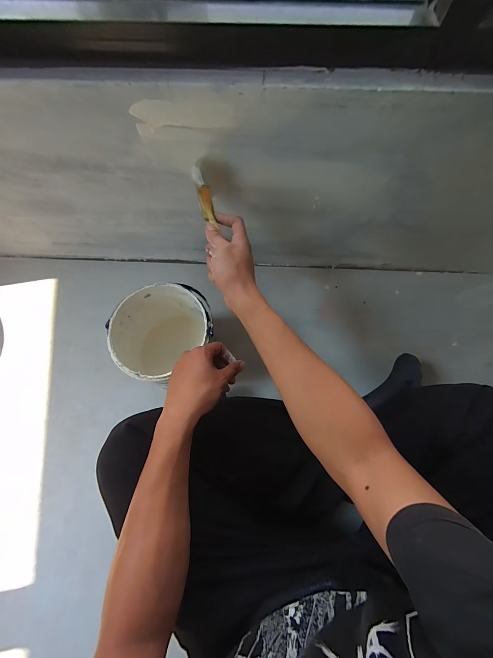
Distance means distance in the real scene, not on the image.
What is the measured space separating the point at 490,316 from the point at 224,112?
2.735 ft

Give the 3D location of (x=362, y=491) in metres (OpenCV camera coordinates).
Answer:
(0.123, 0.172, 0.302)

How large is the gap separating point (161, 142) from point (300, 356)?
39.8 cm

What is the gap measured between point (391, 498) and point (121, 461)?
1.135 feet

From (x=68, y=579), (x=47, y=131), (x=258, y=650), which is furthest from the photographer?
(x=68, y=579)

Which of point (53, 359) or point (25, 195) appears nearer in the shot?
point (25, 195)

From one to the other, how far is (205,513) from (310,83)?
68.3 cm

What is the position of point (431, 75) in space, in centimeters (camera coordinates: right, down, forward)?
(24.3, -33.3, 37.5)

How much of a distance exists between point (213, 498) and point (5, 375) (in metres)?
0.60

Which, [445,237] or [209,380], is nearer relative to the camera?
[209,380]

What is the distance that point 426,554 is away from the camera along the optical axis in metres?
0.22

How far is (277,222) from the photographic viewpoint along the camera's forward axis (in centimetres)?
63.9

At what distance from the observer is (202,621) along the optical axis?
0.44 meters

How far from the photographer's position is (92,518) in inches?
22.71

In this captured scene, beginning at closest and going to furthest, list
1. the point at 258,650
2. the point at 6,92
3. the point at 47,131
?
the point at 258,650
the point at 6,92
the point at 47,131

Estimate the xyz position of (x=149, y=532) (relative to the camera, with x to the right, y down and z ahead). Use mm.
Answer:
(-112, 236, 331)

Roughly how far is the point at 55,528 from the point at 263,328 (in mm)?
593

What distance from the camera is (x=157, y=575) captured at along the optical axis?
32.3 cm

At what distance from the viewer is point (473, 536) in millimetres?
233

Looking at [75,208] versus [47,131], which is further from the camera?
[75,208]

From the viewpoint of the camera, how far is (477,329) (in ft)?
2.58

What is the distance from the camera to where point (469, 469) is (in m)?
0.41

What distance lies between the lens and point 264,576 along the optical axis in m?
0.48
